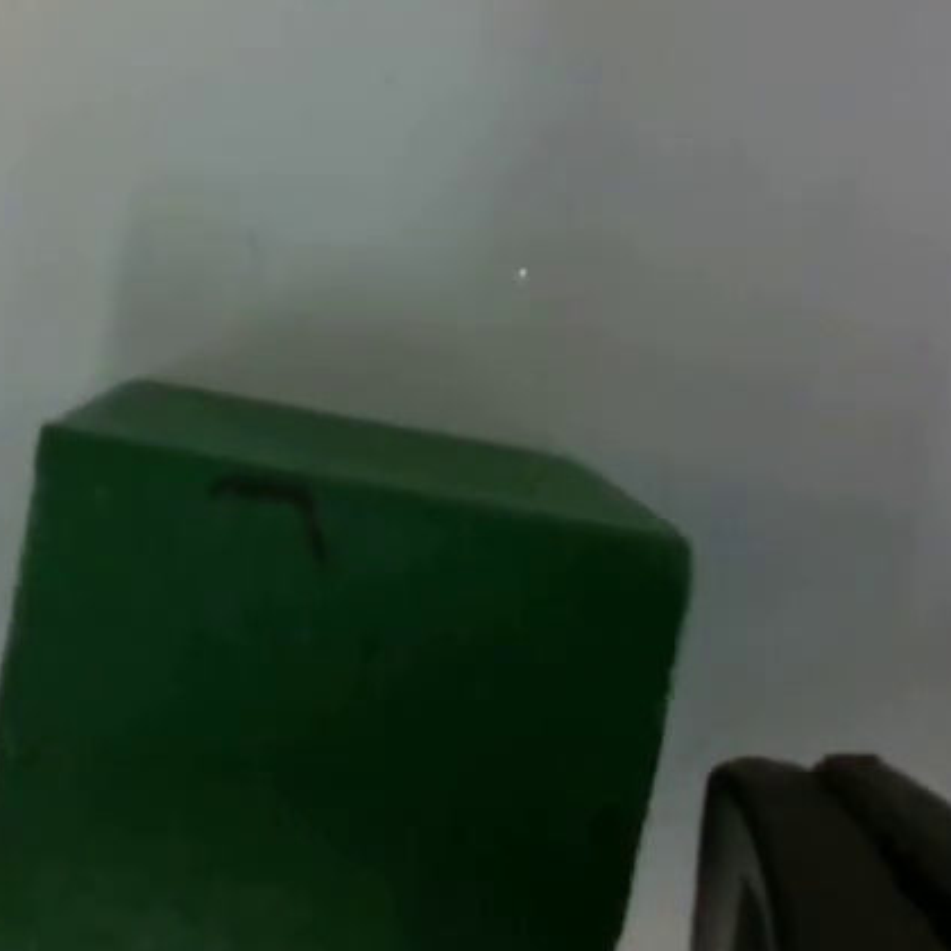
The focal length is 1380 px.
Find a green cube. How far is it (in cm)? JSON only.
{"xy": [324, 698], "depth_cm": 10.2}
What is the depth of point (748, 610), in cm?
15.2
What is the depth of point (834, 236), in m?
0.148
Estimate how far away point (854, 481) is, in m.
0.150
